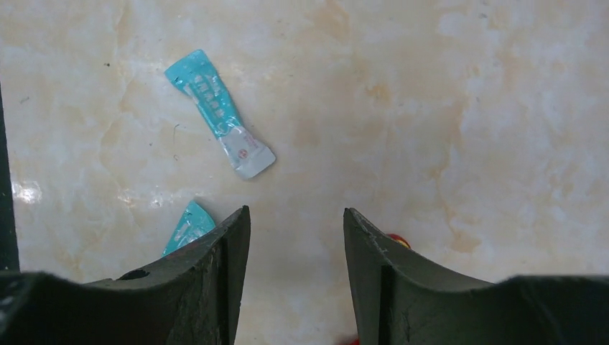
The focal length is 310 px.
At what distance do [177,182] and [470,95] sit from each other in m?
0.18

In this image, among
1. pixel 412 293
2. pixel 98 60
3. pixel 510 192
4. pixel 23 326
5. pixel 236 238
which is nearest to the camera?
pixel 23 326

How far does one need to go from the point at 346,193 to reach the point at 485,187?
3.52 inches

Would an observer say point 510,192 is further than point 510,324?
Yes

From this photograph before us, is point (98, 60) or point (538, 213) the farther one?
point (538, 213)

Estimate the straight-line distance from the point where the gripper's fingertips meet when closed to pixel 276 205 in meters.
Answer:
0.04

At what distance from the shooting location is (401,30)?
0.574 ft

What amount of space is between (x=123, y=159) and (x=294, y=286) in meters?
0.13

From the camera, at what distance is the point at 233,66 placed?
173 millimetres

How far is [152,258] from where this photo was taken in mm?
191

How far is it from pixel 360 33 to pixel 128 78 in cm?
13.2

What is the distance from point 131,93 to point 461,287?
182 millimetres

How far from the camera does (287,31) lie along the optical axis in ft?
0.56

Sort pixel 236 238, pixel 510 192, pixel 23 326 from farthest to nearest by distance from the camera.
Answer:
pixel 510 192 > pixel 236 238 > pixel 23 326

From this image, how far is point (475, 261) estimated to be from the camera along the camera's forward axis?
205 mm

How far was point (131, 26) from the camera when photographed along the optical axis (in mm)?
166

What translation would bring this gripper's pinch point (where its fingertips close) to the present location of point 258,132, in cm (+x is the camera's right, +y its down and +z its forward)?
(-2.3, -4.5, 3.1)

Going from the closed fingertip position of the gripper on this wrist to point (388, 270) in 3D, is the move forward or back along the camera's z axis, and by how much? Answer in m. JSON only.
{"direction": "back", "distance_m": 0.069}

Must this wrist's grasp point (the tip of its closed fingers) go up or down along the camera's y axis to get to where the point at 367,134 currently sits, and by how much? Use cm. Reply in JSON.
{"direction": "up", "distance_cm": 4.5}

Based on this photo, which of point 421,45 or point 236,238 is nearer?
point 236,238

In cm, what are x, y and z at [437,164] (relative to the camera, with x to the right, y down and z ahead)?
(8.2, -0.6, 19.1)

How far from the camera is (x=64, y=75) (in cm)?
16.8

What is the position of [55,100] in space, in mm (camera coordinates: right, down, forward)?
(-138, -41, 170)

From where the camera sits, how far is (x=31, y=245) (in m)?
0.18

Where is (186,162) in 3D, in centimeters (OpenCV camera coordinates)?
(-6.9, -0.7, 18.1)

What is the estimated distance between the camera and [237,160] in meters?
0.18

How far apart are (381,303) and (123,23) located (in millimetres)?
184
